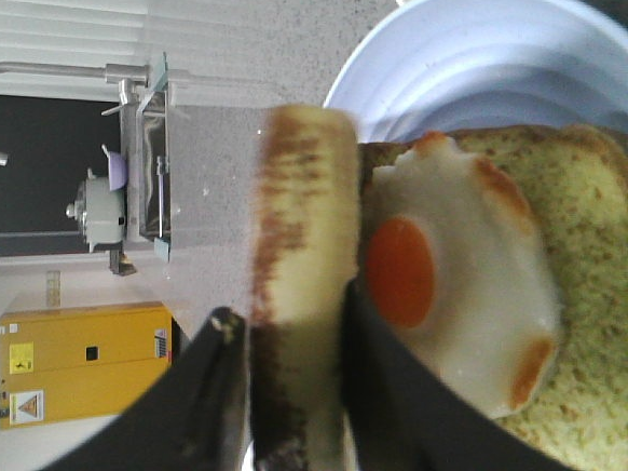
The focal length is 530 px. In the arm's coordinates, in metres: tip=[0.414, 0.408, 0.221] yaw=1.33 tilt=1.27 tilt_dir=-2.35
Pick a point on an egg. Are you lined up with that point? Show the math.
Egg: pixel (446, 278)
Where the gripper would land, going straight down: (518, 332)
Error right in the picture ≈ -0.024 m
Error up in the picture ≈ 0.014 m
Picture right, in the arm's axes = (cos(yaw), sin(yaw)) = (cos(1.33), sin(1.33)) = (0.238, 0.971)
Picture up, in the arm's axes = (-sin(yaw), cos(yaw)) = (-0.971, 0.238)
Move = error right × picture right + error up × picture up = -0.024 × (0.238, 0.971) + 0.014 × (-0.971, 0.238) = (-0.019, -0.020) m
Goal = tip + move = (0.414, 0.408) + (-0.019, -0.020) = (0.395, 0.388) m
Length of the move = √((-0.019)² + (-0.020)²) = 0.028 m
Lined up (within 0.02 m)? 0.028 ≥ 0.02, so no
